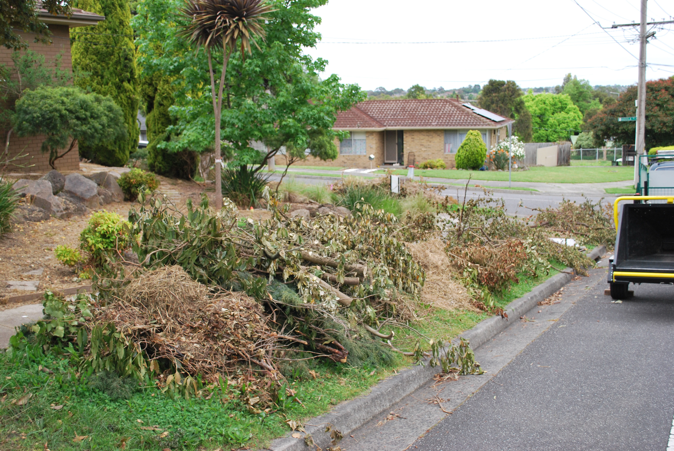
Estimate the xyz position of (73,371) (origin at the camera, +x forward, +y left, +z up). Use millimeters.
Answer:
(3900, 1875, -1043)

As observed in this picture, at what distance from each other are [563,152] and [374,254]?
44.5 m

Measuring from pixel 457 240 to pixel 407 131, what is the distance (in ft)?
98.4

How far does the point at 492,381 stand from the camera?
5.24 metres

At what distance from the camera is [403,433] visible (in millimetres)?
4234

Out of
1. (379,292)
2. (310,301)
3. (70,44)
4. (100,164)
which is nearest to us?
(310,301)

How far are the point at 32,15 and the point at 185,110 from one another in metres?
5.81

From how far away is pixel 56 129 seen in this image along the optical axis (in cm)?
1280

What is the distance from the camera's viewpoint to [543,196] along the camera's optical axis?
858 inches

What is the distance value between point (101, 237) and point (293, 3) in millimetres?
8283

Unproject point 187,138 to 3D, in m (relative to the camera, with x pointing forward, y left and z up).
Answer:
(13.09, 3.58, 2.07)

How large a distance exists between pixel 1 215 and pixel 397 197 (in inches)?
339

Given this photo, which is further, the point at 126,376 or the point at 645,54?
the point at 645,54

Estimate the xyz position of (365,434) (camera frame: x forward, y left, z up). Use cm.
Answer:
(421, -22, -161)

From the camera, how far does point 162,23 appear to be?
45.2ft

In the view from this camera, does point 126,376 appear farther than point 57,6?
No

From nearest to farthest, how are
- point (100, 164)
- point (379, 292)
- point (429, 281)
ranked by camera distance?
1. point (379, 292)
2. point (429, 281)
3. point (100, 164)

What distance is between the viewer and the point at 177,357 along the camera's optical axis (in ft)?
13.9

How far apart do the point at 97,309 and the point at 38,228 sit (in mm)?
5484

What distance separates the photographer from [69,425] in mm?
3449

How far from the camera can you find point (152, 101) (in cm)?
1895

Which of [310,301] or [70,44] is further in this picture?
[70,44]

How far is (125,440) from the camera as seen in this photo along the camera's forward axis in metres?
3.38
